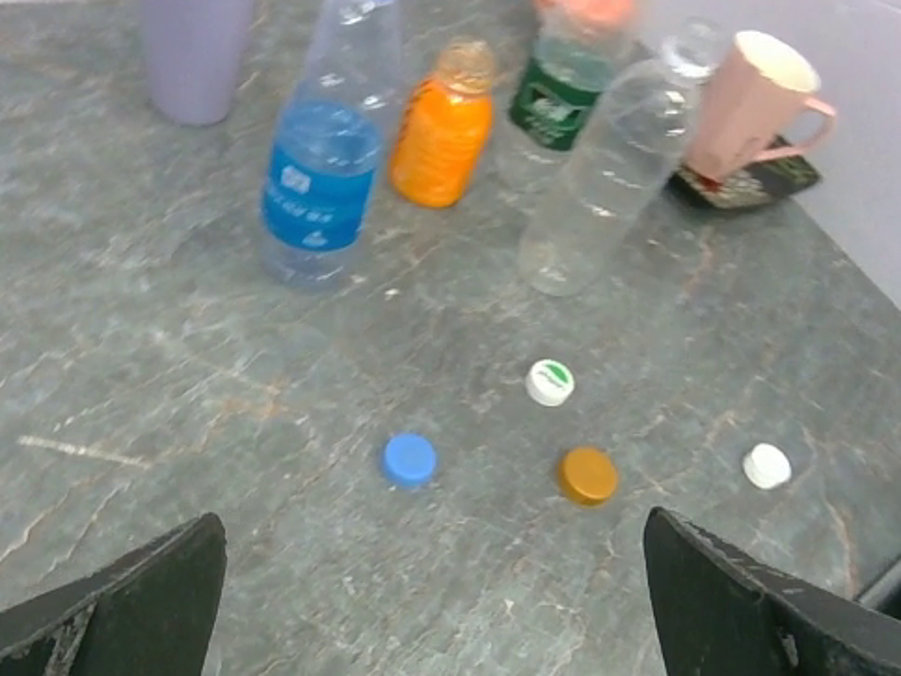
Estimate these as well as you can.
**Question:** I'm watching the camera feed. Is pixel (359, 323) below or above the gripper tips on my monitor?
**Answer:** Above.

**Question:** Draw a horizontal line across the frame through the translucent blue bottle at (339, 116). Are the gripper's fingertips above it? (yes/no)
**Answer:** No.

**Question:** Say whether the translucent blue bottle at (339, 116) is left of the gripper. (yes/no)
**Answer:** Yes.

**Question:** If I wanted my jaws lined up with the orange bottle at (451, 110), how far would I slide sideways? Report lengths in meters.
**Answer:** 0.008 metres to the right.

